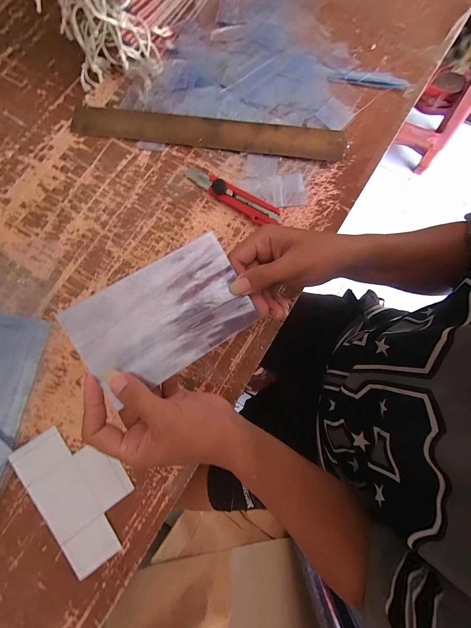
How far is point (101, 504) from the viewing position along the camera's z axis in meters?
0.29

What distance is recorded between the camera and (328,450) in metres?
0.41

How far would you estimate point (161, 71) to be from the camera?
407 millimetres

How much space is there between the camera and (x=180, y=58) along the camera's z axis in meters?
0.40

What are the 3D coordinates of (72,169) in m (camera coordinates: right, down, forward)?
(-0.261, -0.232, 0.388)

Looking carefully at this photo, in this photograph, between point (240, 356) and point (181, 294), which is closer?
point (181, 294)

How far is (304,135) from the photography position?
37.5cm

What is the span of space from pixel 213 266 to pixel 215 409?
0.478ft

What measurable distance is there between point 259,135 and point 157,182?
17.7 centimetres

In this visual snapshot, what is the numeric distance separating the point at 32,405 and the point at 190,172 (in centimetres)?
39.9

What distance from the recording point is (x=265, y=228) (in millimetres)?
257

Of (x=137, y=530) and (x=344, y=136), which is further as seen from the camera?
(x=344, y=136)

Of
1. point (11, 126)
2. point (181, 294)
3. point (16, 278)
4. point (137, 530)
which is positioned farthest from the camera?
point (11, 126)

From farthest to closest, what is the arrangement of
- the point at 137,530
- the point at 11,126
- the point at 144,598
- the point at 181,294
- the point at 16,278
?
the point at 144,598
the point at 11,126
the point at 16,278
the point at 137,530
the point at 181,294

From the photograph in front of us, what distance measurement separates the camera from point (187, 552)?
815 mm

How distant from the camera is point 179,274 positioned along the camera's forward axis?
0.811ft

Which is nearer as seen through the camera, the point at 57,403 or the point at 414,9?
the point at 57,403

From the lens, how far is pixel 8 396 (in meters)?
0.32

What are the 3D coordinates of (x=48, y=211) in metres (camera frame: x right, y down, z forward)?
(-0.288, -0.159, 0.374)

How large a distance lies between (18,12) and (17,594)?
924 millimetres

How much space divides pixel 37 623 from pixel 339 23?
0.97m

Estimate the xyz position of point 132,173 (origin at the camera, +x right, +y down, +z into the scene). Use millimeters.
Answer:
(-163, -223, 385)

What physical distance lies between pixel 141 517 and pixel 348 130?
2.038 ft
